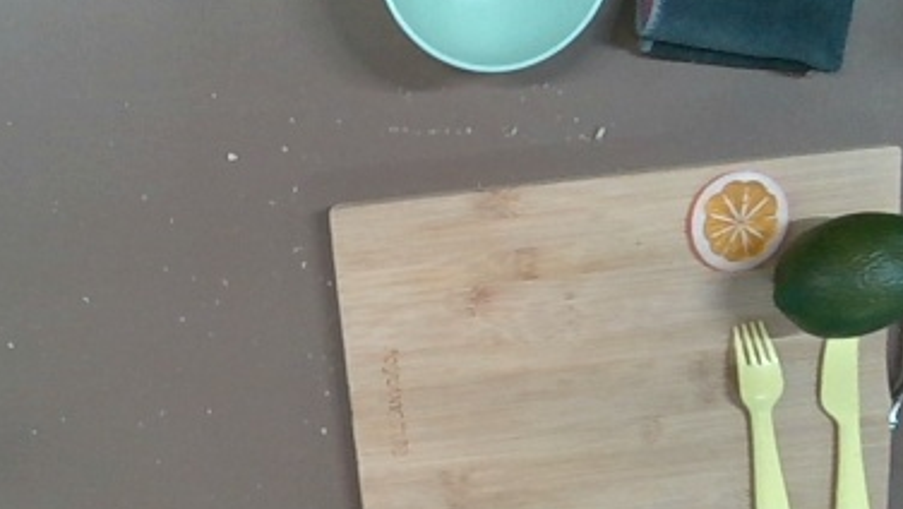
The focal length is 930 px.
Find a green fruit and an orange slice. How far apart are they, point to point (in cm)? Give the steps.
Green fruit: pixel (863, 267), depth ≈ 48.1 cm
Orange slice: pixel (740, 217), depth ≈ 52.8 cm
Difference in the image plane ≈ 5.3 cm
Depth difference = 52.8 - 48.1 = 4.7 cm
Straight-line distance = sqrt(difference in the image plane^2 + depth difference^2) = sqrt(5.3^2 + 4.7^2) = 7.1 cm
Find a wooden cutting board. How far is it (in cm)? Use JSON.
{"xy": [536, 332], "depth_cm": 54.6}
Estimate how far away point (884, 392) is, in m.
0.559
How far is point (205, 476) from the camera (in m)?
0.580
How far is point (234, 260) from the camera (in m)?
0.548
